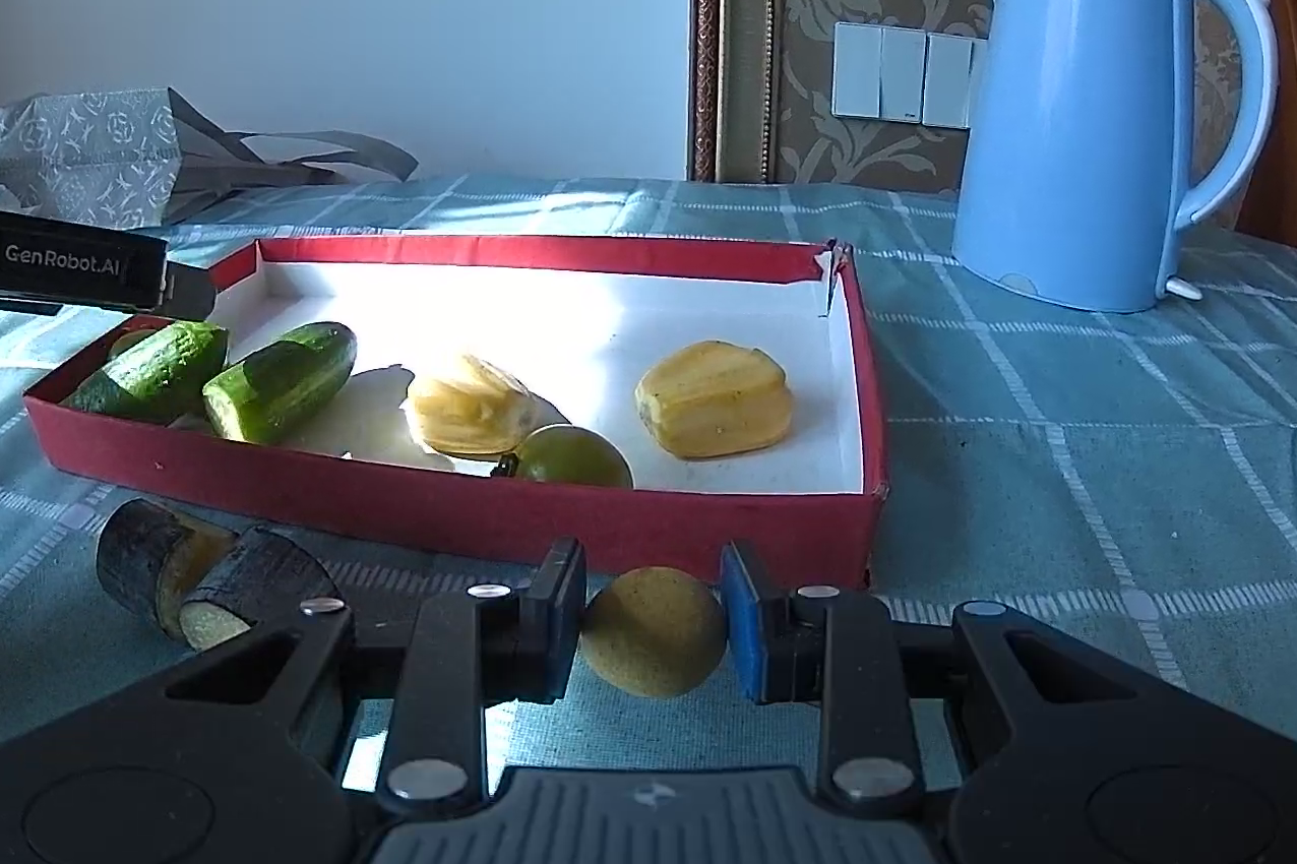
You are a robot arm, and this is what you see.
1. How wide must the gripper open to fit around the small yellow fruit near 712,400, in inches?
2.0 inches
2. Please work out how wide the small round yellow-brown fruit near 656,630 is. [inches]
0.9 inches
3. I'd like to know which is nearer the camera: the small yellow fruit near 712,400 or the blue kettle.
the small yellow fruit
